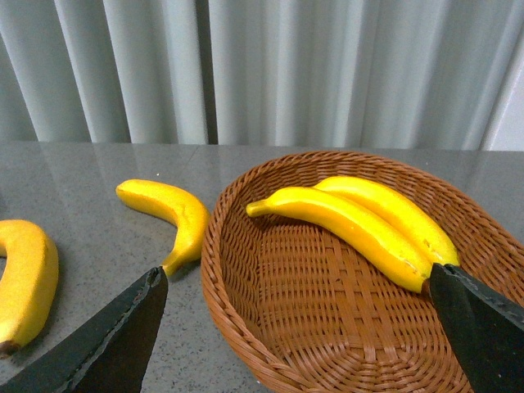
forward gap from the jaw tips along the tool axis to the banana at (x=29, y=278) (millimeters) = 127
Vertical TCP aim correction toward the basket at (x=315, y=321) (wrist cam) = down
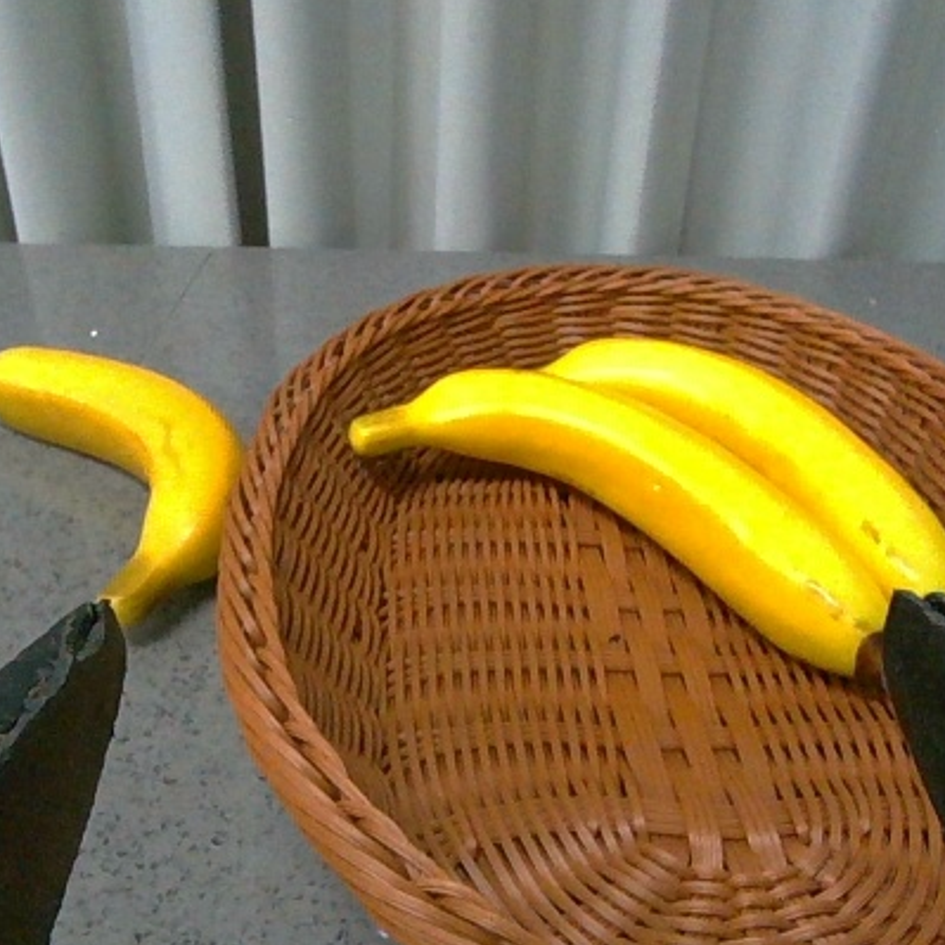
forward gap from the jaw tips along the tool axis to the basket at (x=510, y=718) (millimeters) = 119
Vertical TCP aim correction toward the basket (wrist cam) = down
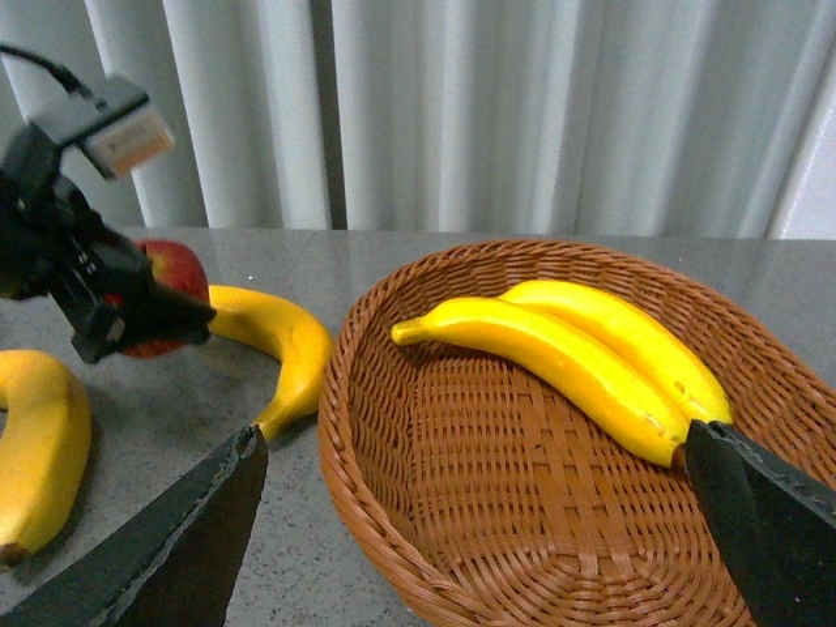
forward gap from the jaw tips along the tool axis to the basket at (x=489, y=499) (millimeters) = 112
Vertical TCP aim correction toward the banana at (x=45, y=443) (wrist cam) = down
